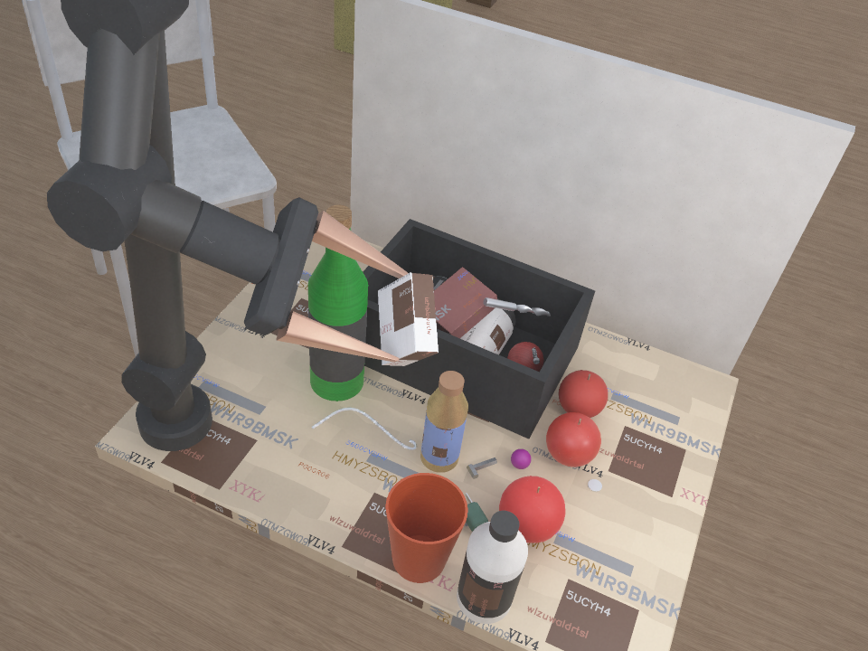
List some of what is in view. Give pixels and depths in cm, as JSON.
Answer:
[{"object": "box", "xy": [408, 319], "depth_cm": 82.7}]

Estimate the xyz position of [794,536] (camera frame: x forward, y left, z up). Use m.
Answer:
(2.032, -0.870, -0.510)

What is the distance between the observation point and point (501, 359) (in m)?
1.091

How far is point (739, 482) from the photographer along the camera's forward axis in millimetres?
2131

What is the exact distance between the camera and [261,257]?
762 millimetres

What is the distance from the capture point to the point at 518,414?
1132mm

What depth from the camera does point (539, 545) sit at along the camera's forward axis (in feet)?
3.414

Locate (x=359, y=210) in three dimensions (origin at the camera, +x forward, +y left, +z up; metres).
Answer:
(1.624, 0.144, 0.223)

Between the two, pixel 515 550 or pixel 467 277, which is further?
pixel 467 277

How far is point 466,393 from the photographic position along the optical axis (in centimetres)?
115.5

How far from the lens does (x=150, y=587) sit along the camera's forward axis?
1.798 metres

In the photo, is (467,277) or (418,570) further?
(467,277)

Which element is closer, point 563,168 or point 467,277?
point 467,277

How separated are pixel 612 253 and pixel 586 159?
182 millimetres

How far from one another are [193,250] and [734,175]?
2.795 feet

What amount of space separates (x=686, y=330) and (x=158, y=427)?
0.901 metres

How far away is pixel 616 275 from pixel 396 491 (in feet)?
2.245

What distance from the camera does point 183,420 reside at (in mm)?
1081
